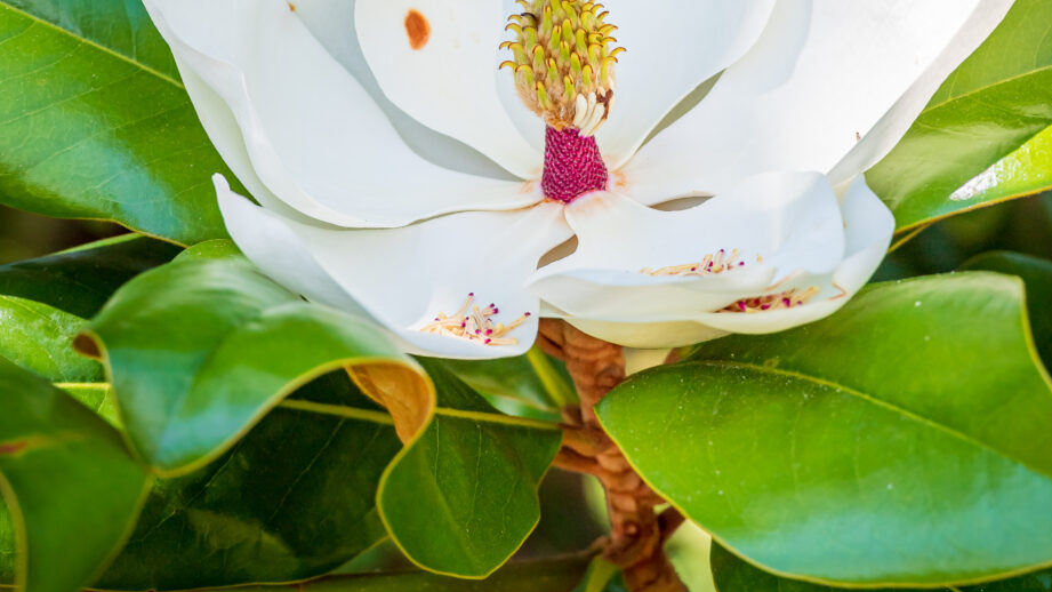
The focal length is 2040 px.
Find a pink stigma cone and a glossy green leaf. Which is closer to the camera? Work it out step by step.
Pink stigma cone: at (571, 165), depth: about 46.8 cm
Glossy green leaf: at (884, 441), depth: about 37.5 cm
Comparison: 37.5 < 46.8
Closer to the camera: glossy green leaf
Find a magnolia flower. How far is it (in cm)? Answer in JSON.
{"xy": [603, 52], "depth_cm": 46.8}
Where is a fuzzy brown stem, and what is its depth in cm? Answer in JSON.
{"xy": [616, 473], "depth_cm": 47.5}
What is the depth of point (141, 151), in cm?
45.7
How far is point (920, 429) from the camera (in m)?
0.372
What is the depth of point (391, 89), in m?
0.465
